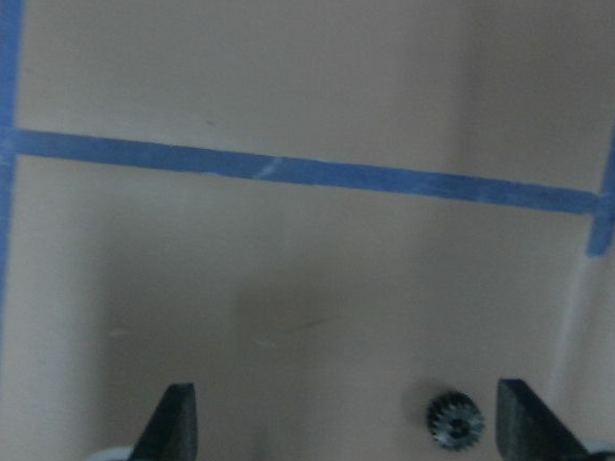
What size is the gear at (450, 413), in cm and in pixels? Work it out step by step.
Actual size ~ 2.3 cm
Opposite edges: (441, 395), (468, 447)
Size in pixels = sqrt((468 - 441)**2 + (447 - 395)**2) = 59 px
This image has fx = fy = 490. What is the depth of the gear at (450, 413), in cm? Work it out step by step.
Distance from the camera = focal length * actual size / size in pixels = 490 * 2.3 / 59 = 19.1 cm
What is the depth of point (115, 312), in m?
0.20
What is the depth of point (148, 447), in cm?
11.2
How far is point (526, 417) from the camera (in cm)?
12.4
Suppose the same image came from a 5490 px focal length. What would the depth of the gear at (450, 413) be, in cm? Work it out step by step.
Distance from the camera = focal length * actual size / size in pixels = 5490 * 2.3 / 59 = 214.0 cm
